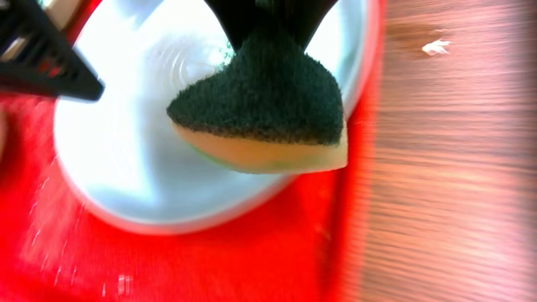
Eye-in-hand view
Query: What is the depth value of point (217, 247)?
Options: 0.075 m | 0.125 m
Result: 0.125 m
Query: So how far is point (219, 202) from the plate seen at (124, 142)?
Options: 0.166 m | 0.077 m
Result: 0.077 m
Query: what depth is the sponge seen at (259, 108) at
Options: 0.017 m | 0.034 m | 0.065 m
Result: 0.065 m
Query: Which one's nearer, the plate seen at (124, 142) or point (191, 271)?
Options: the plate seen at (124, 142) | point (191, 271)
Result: point (191, 271)
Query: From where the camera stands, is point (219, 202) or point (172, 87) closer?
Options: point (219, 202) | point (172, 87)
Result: point (219, 202)
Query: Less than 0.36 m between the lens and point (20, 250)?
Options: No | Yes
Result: Yes
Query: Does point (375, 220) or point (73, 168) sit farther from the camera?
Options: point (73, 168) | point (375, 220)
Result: point (73, 168)
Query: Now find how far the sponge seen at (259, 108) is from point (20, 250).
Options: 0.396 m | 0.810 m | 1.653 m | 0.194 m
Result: 0.194 m
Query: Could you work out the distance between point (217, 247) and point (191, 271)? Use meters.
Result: 0.017 m
